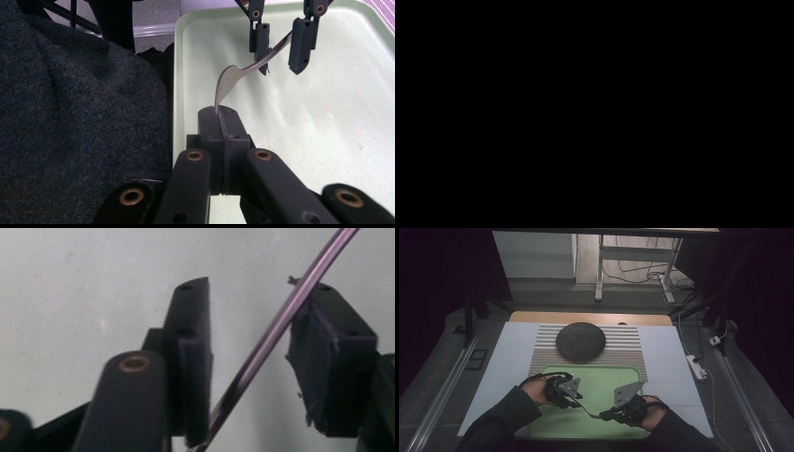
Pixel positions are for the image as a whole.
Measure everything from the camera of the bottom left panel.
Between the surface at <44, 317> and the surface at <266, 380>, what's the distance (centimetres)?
10.6 centimetres.
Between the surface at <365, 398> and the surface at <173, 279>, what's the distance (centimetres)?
10.9 centimetres.
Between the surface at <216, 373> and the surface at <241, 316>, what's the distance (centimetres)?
2.7 centimetres.
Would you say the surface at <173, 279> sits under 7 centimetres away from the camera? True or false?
False.
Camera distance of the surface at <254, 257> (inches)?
6.5 inches.
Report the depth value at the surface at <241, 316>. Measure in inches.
6.3 inches.
